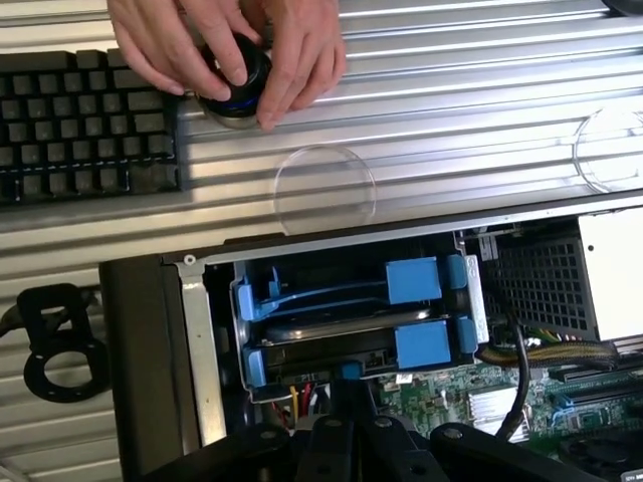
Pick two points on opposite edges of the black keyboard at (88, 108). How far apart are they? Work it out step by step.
Physical size ≈ 12.0 cm
Opposite edges: (87, 52), (90, 198)
Size in pixels = √((90 - 87)² + (198 - 52)²) = 146 px
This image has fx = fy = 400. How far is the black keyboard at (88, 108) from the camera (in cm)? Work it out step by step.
Depth = focal length × physical size / size in pixels = 400 × 12.0 / 146 = 32.9 cm
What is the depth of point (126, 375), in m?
0.170
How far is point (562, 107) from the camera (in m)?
0.386
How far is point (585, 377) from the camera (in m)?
0.334
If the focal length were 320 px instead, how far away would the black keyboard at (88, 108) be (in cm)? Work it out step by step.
Depth = focal length × physical size / size in pixels = 320 × 12.0 / 146 = 26.3 cm
